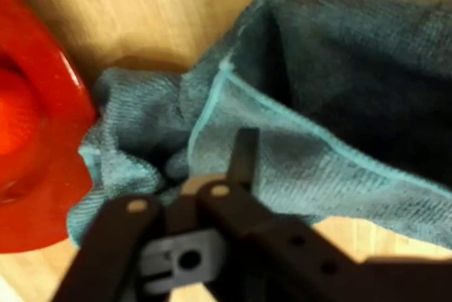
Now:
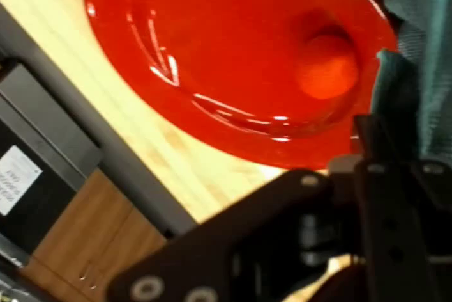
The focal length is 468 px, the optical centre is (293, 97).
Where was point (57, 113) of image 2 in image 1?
out of view
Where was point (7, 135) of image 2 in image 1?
out of view
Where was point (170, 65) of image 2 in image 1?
out of view
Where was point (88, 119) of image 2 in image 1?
out of view
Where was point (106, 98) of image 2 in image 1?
out of view
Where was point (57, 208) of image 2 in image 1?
out of view
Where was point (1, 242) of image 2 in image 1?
out of view
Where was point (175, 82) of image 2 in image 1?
out of view
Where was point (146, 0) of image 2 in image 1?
out of view
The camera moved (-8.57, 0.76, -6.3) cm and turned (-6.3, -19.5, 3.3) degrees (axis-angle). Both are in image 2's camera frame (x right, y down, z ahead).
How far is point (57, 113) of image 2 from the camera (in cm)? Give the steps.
Match in image 1: out of view, so can't triangulate
Depth ≈ 271.0 cm
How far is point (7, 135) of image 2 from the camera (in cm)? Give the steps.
Match in image 1: out of view, so can't triangulate
Depth ≈ 245.7 cm
